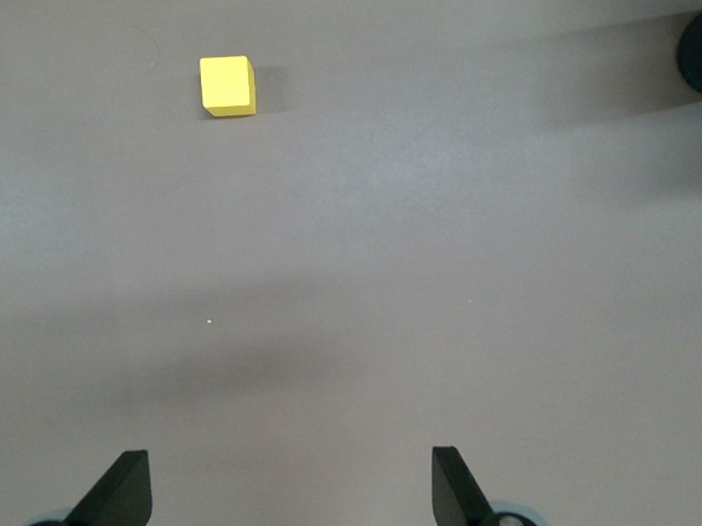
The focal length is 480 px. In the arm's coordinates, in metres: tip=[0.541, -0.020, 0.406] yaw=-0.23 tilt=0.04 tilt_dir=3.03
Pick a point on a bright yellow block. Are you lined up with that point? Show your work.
Bright yellow block: pixel (227, 76)
Going straight down, the gripper lands at: (324, 292)
Error right in the image ≈ -0.093 m
Error up in the image ≈ 0.228 m
Image right, in the arm's axes = (cos(yaw), sin(yaw)) = (cos(-0.23), sin(-0.23)) = (0.974, -0.228)
Image up, in the arm's axes = (-sin(yaw), cos(yaw)) = (0.228, 0.974)
Move = error right * image right + error up * image up = -0.093 * (0.974, -0.228) + 0.228 * (0.228, 0.974) = (-0.039, 0.243) m
Target = tip + move = (0.541, -0.020) + (-0.039, 0.243) = (0.502, 0.223) m
Length of the move = sqrt((-0.039)^2 + 0.243^2) = 0.246 m
Lined up (within 0.02 m)? 0.246 >= 0.02, so no
